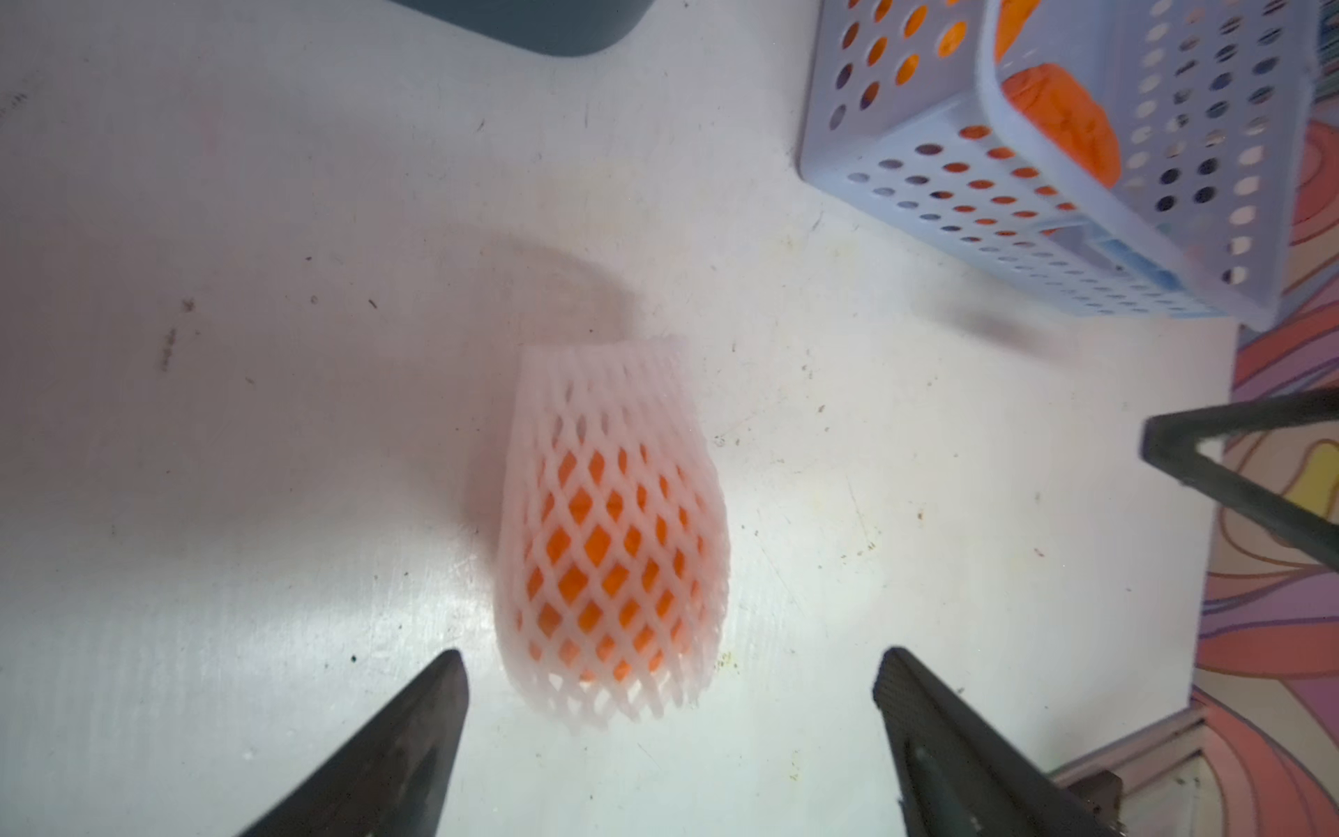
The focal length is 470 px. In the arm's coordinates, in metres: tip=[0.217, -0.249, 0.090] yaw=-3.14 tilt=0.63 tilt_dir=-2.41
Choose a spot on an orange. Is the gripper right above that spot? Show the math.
Orange: at (595, 580)
Spot straight below the gripper: (634, 633)
Offset right in the picture ≈ -0.009 m
Offset up in the picture ≈ 0.012 m
Picture right, in the arm's axes = (cos(yaw), sin(yaw)) = (cos(-3.14), sin(-3.14)) = (-1.000, -0.002)
Picture up, in the arm's axes = (-sin(yaw), cos(yaw)) = (0.002, -1.000)
Move = offset right × picture right + offset up × picture up = -0.009 × (-1.000, -0.002) + 0.012 × (0.002, -1.000) = (0.009, -0.012) m
Target = tip + move = (0.217, -0.249) + (0.009, -0.012) = (0.226, -0.261) m
Length of the move = √(0.009² + (-0.012)²) = 0.015 m
Lined up (within 0.02 m)? 0.015 < 0.02, so yes
